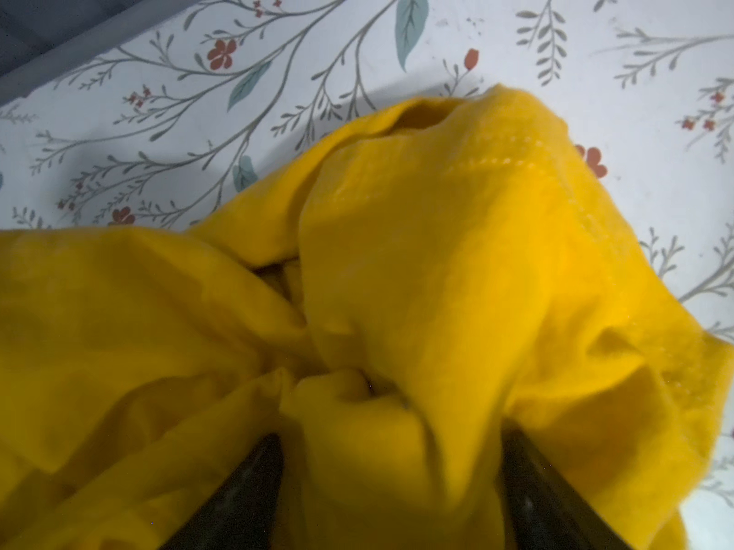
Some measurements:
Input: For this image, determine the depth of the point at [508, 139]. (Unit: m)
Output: 0.063 m
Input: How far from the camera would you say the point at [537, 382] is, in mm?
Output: 80 mm
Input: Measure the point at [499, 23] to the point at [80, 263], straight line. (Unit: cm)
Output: 17.3 cm
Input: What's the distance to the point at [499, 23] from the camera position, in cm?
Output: 12.6 cm
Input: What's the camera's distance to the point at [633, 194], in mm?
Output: 108 mm
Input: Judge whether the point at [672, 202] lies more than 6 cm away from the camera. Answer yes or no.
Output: yes
